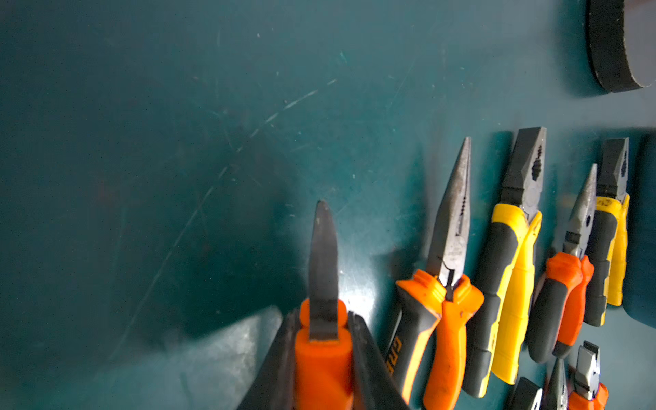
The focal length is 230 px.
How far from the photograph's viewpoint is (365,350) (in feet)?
0.232

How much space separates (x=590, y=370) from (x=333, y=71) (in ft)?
1.201

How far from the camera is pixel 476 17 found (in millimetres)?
137

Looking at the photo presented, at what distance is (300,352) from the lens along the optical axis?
0.071 metres

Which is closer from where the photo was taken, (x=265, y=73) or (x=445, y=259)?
(x=265, y=73)

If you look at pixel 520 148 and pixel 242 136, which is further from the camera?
pixel 520 148

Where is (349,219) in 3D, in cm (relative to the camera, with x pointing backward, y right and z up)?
(-11.7, 1.3, -1.0)

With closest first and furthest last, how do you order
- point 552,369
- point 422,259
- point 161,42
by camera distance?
point 161,42
point 422,259
point 552,369

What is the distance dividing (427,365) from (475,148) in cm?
13.9

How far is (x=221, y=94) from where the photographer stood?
0.088 metres

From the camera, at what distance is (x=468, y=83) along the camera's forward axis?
14.0cm

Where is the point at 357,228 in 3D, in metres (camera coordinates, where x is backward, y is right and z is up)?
(-0.120, 0.018, -0.015)

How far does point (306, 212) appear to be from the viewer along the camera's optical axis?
0.107 metres

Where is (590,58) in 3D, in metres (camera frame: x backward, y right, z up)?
(-0.193, 0.225, 0.110)

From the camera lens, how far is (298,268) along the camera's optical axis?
108 mm

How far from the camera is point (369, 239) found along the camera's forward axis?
123 mm

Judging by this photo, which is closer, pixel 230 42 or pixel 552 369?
pixel 230 42

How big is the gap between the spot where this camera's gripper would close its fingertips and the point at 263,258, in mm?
37

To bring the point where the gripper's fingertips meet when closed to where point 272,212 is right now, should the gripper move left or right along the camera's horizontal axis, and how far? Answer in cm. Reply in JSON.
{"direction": "left", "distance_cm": 2.3}

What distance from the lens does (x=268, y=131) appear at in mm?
96

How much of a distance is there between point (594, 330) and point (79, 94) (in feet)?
1.556

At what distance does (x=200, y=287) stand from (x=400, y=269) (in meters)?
0.104

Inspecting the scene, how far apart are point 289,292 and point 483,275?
135mm

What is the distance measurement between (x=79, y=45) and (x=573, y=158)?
12.83 inches

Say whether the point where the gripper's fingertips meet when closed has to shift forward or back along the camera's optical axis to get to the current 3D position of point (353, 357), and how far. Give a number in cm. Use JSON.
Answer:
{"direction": "back", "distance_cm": 2.2}

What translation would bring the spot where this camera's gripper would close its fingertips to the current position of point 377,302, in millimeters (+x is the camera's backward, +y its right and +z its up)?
(-35, 30, -5)

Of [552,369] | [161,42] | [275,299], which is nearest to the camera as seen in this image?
[161,42]
